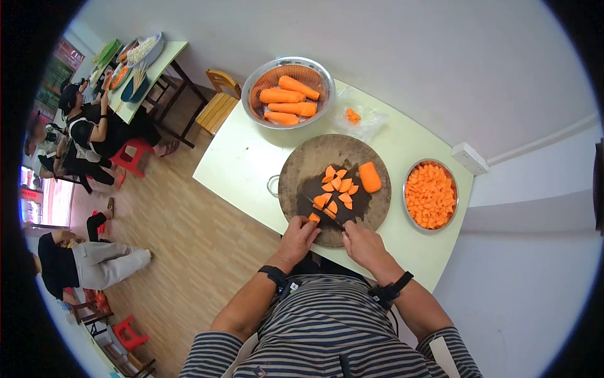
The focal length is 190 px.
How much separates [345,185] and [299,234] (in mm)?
194

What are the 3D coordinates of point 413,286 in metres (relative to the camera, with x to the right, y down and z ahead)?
(0.207, 0.210, 0.332)

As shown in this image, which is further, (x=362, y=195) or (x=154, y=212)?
(x=154, y=212)

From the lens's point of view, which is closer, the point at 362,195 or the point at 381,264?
the point at 381,264

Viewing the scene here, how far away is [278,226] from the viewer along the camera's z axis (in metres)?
0.539

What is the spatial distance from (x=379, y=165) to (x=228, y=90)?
123.4 cm

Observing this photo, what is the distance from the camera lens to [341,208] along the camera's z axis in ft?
1.778

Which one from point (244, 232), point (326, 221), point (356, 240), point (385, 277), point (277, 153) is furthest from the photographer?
point (244, 232)

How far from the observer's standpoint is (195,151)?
1258 mm

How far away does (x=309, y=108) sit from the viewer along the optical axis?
579mm

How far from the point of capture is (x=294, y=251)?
0.447 metres

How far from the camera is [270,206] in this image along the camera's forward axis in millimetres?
550

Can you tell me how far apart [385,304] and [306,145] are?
48.1cm

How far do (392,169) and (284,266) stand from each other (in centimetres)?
43.8

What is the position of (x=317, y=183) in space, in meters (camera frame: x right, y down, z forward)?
(0.007, -0.009, 0.553)

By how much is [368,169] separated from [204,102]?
131.2 centimetres

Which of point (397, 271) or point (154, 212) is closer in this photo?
point (397, 271)

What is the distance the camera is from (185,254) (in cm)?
115.9

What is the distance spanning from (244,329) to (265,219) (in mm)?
326

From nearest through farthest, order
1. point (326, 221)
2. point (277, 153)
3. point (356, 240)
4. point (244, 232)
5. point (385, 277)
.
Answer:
point (385, 277) < point (356, 240) < point (326, 221) < point (277, 153) < point (244, 232)

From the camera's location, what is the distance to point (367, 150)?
573 mm

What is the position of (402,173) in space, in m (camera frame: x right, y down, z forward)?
(0.287, -0.043, 0.593)

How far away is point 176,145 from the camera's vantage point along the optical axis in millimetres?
1245
